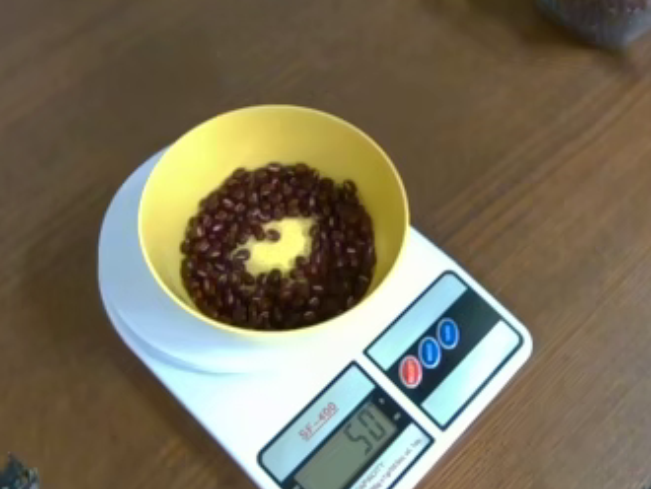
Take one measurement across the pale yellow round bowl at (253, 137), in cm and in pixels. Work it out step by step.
Actual size ≈ 12.1 cm
Opposite edges: (139, 220), (409, 220)
Size in the image = 409 - 139 = 270 px
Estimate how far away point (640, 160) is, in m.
0.41
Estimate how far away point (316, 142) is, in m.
0.32
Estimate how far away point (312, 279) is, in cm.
31.6
